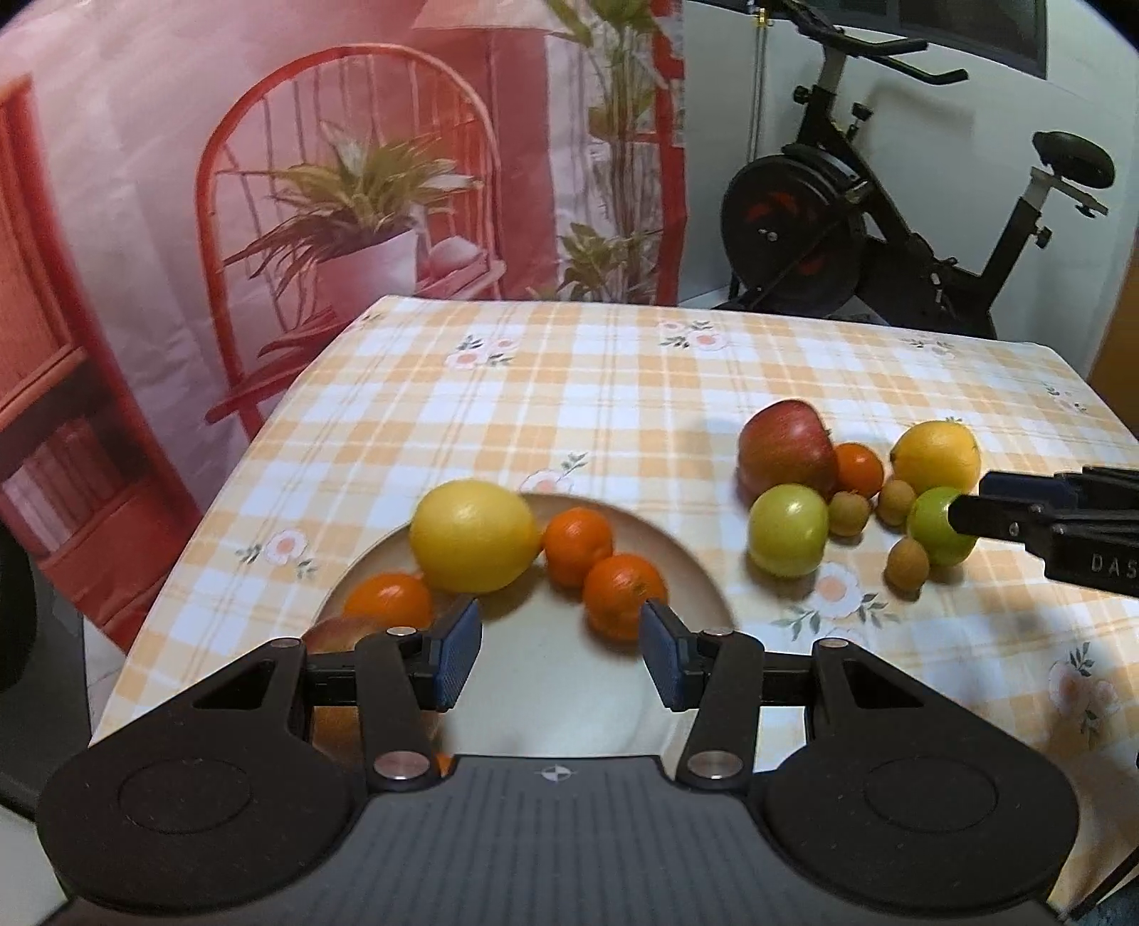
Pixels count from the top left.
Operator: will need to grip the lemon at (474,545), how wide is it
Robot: about 0.059 m
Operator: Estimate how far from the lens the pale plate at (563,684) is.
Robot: about 0.227 m
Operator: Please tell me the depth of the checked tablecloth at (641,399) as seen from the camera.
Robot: about 0.388 m
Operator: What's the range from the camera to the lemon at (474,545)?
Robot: about 0.236 m
